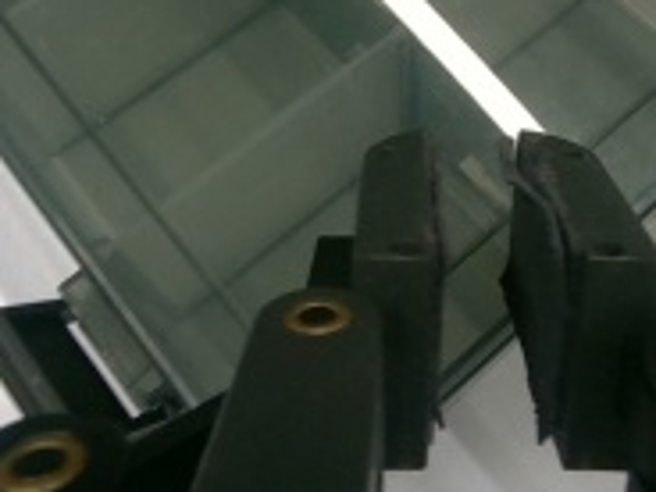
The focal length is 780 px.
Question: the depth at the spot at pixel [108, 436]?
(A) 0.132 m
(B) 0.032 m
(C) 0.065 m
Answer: C

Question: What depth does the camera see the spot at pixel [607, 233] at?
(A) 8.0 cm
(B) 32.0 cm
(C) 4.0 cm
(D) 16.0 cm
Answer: A

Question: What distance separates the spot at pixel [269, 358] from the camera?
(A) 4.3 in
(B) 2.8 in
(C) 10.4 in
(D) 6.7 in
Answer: B

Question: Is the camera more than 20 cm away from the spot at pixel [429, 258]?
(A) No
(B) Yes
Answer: A

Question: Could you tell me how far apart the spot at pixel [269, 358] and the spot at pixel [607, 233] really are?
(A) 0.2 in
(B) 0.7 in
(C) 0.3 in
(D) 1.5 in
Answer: D

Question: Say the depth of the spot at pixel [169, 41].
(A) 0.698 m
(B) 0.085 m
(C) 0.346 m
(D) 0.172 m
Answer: D

